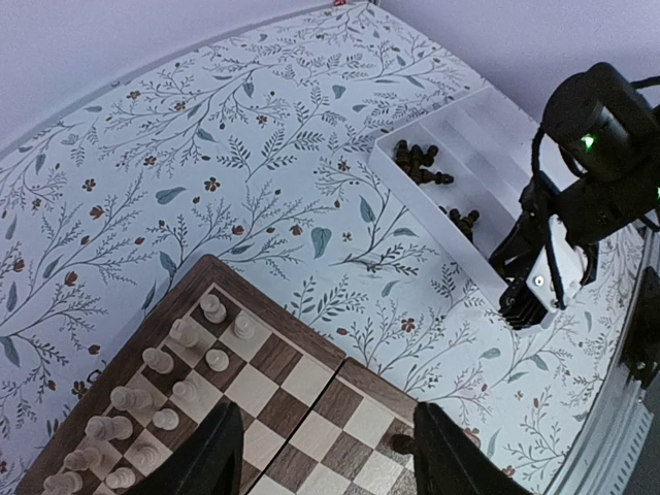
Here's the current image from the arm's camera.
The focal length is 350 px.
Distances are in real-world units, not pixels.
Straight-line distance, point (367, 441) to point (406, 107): 40.3 cm.
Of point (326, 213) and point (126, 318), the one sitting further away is point (326, 213).
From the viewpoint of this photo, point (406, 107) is 44.8 cm away.
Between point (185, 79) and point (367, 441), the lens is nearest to point (367, 441).
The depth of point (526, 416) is 28.5 cm.
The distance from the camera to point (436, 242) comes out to 35.6 cm.
